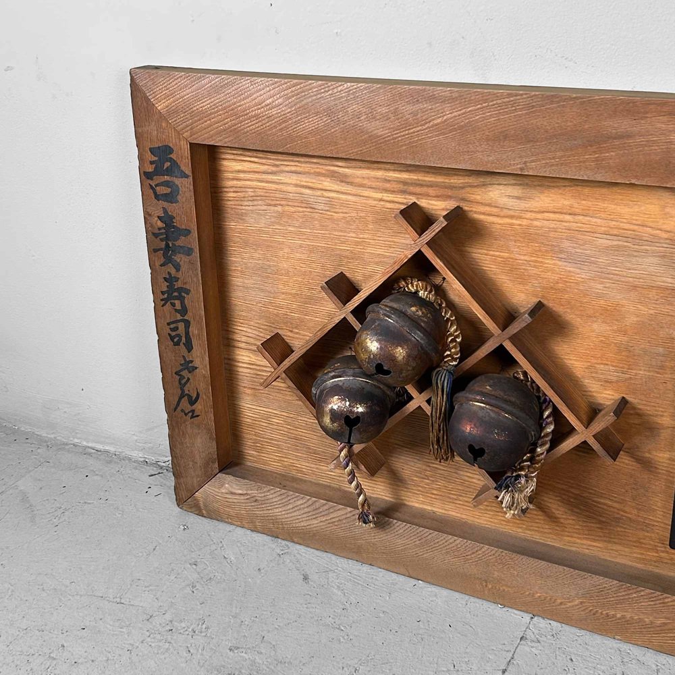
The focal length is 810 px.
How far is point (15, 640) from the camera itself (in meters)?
0.91

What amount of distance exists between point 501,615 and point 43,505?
64 cm

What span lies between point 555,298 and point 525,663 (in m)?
0.39

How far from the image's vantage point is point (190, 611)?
94cm

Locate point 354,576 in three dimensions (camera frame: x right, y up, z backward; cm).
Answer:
(2, -29, -100)

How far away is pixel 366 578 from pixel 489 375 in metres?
0.32

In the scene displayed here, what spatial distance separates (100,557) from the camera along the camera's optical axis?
3.38 ft

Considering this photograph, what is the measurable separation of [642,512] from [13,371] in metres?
0.96

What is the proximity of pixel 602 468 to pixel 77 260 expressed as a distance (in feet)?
2.47

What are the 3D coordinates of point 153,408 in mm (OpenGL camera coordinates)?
(-274, -106, -1204)

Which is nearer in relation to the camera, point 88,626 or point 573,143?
point 573,143

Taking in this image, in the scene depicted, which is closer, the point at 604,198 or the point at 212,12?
the point at 604,198

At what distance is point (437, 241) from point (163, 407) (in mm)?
548

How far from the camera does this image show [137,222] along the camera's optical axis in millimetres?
1078

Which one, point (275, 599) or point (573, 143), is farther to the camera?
point (275, 599)

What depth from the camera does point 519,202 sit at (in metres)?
0.82

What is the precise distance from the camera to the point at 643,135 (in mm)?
713

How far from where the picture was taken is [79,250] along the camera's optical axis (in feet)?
3.73

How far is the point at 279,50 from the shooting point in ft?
2.94

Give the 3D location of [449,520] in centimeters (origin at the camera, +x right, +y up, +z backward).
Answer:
(14, -22, -99)

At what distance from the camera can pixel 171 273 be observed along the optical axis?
1007 millimetres
